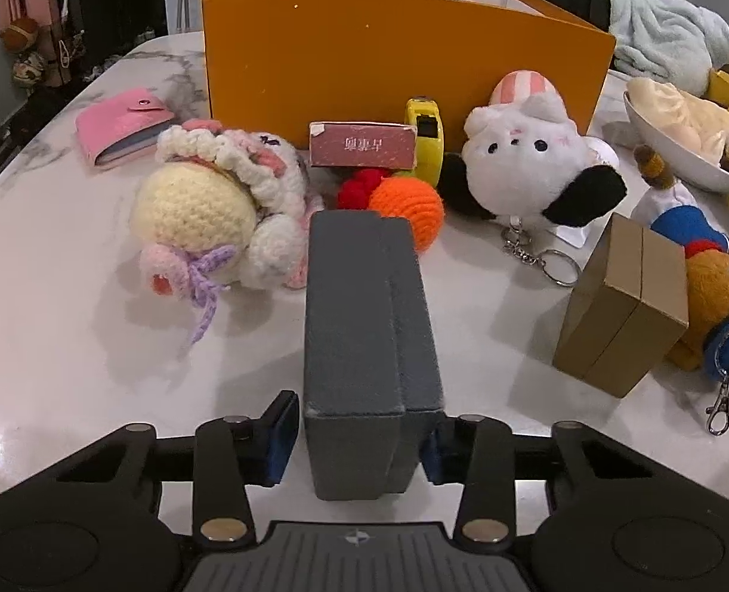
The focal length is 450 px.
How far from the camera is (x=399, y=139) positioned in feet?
0.732

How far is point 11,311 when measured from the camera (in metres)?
0.193

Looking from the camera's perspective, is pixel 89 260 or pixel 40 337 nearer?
pixel 40 337

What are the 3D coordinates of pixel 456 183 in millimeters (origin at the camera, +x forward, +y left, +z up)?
(254, -54, 66)

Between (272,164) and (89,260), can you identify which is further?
(89,260)

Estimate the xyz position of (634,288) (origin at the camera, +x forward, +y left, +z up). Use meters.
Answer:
(0.155, -0.108, 0.003)

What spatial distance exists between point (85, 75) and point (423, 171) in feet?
9.707

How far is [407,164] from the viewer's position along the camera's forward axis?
22.8cm

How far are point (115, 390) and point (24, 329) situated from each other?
0.077 metres

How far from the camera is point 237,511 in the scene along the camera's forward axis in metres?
0.065

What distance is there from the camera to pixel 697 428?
0.175 meters

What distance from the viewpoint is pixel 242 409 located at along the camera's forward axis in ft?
0.566

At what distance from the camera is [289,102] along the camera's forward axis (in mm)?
278

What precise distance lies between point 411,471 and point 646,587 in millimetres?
94

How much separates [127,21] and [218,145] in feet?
11.590

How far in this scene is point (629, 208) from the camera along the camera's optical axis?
0.984 feet

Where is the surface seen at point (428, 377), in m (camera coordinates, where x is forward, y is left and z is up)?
(0.106, -0.016, -0.020)

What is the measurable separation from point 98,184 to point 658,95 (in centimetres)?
50.7

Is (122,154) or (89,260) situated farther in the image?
(122,154)

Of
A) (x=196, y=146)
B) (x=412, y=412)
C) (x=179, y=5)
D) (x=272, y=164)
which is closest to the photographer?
(x=412, y=412)

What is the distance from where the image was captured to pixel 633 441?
171 millimetres

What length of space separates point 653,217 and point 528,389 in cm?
13.2

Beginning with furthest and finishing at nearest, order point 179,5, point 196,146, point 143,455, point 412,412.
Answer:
point 179,5, point 196,146, point 412,412, point 143,455
